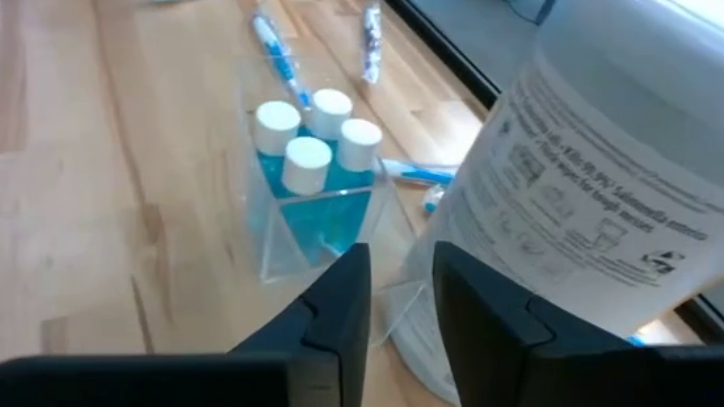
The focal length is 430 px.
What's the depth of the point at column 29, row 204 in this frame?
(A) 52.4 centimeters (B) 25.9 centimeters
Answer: (B)
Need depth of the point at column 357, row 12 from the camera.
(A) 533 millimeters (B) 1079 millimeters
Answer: (A)
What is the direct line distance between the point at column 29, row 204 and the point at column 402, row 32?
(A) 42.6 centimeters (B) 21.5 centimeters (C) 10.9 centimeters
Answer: (A)
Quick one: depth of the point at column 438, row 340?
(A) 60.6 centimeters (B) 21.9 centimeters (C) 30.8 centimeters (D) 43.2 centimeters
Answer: (B)
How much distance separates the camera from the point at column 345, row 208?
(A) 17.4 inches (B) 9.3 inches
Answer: (B)
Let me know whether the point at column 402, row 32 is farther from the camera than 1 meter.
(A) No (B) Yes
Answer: (A)
